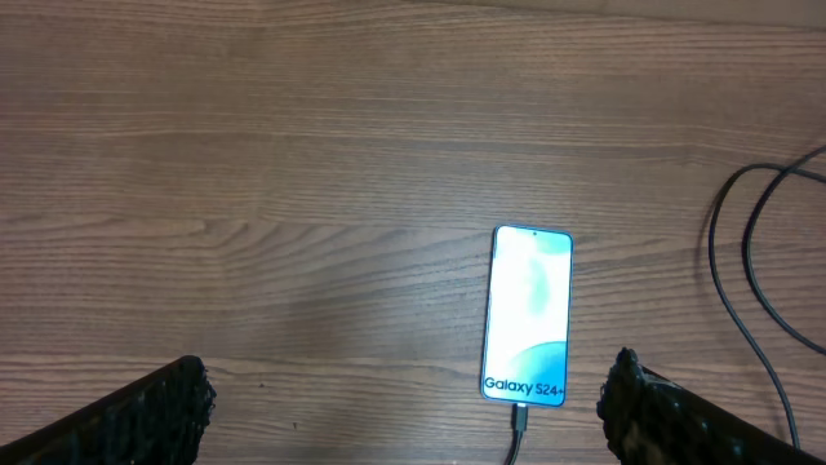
The length of the phone at (532, 264) is about 15.6 cm.
